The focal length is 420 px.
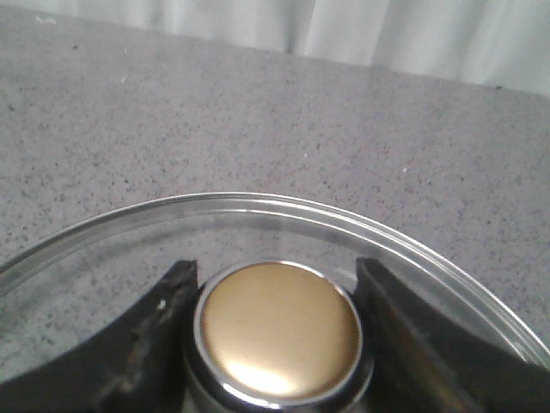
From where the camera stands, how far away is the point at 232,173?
0.29 m

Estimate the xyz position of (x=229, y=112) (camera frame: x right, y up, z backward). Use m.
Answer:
(-0.040, 0.066, -0.364)

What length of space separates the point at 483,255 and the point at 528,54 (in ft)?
1.00

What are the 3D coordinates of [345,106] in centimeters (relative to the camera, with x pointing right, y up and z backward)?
(6.6, 7.8, -39.7)

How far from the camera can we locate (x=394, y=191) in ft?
0.96

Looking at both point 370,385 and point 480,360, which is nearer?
point 480,360

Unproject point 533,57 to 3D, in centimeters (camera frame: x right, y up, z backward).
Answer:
(27.1, 13.9, -44.9)

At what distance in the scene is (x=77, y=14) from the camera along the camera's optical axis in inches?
20.86

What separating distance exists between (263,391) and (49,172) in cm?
24.3

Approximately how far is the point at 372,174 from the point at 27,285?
0.22 m

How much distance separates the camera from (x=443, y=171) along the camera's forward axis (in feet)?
1.05

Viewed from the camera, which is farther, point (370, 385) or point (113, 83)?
point (113, 83)

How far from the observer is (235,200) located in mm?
237

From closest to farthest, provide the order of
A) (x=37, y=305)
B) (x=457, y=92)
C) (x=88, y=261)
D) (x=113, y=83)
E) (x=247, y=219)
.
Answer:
(x=37, y=305) → (x=88, y=261) → (x=247, y=219) → (x=113, y=83) → (x=457, y=92)

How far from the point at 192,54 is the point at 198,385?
42.7cm

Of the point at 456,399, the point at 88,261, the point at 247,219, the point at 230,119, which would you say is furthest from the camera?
the point at 230,119

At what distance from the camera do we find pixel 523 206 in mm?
294

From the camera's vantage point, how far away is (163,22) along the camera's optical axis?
512mm

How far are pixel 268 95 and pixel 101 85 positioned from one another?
149mm

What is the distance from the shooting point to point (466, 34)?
0.46 metres

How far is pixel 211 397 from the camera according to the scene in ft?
0.27

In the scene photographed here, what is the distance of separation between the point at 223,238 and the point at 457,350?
174mm
